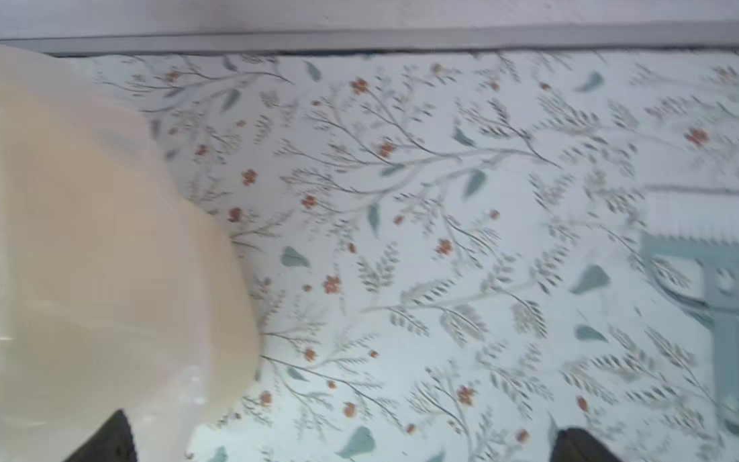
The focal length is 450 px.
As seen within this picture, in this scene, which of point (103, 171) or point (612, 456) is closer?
point (612, 456)

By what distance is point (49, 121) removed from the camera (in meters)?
0.212

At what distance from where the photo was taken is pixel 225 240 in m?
0.427

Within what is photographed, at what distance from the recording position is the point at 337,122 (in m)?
0.460

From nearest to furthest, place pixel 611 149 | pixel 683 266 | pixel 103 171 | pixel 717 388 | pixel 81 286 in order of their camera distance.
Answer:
pixel 81 286, pixel 103 171, pixel 717 388, pixel 683 266, pixel 611 149

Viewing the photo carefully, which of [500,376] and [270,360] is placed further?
[270,360]

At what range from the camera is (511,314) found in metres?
0.382

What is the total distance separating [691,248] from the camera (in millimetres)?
363

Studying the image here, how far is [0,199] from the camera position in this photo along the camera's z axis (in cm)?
18.0

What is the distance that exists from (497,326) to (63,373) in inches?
12.02

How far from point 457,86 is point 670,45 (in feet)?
0.621

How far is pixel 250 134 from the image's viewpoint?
48.0 cm

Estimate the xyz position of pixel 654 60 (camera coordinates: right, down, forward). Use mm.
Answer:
(251, -143, 405)

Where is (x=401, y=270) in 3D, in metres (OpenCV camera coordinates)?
(0.027, 0.032, 0.411)

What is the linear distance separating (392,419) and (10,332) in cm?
28.7

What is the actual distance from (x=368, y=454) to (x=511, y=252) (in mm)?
197

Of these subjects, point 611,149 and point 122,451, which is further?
point 611,149

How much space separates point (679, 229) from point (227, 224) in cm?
40.0

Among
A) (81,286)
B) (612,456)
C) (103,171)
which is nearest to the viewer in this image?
(612,456)

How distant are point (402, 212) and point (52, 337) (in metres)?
0.297

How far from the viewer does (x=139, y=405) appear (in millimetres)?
220

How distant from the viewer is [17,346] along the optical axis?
0.168 metres

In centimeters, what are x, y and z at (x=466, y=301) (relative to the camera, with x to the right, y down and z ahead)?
(8.0, 5.5, 39.2)
